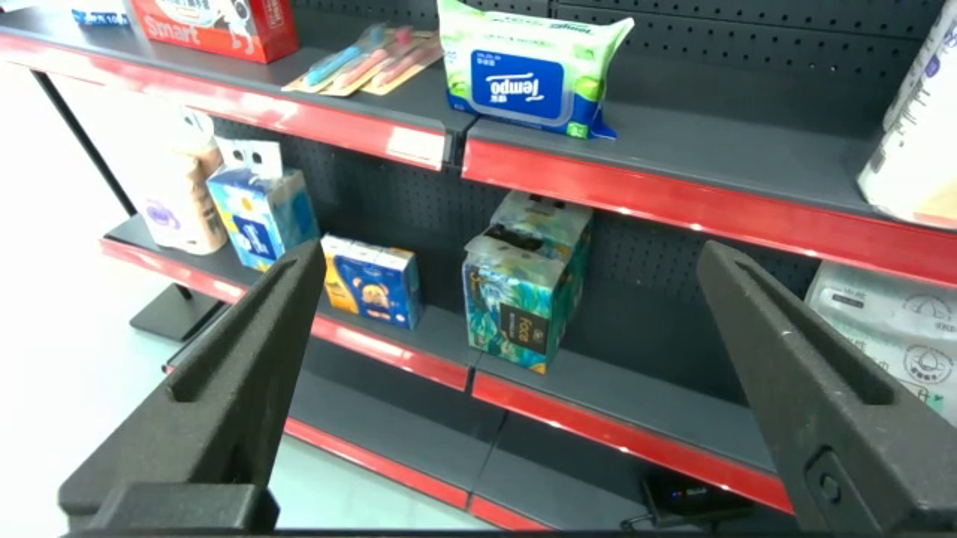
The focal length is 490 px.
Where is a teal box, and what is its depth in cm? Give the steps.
Location: (263, 206)
Edges: (226, 227), (307, 191)
Size in the image = sqrt((307 - 226)**2 + (227 - 191)**2) = 89 px
Physical size ~ 14.6 cm
Depth = focal length * physical size / size in the image = 490 * 14.6 / 89 = 80.4 cm
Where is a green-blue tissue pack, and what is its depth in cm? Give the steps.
Location: (527, 62)
Edges: (444, 61), (605, 78)
Size in the image = sqrt((605 - 444)**2 + (78 - 61)**2) = 162 px
Physical size ~ 15.7 cm
Depth = focal length * physical size / size in the image = 490 * 15.7 / 162 = 47.5 cm
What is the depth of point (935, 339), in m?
0.586
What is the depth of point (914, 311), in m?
0.575
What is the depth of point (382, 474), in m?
0.962
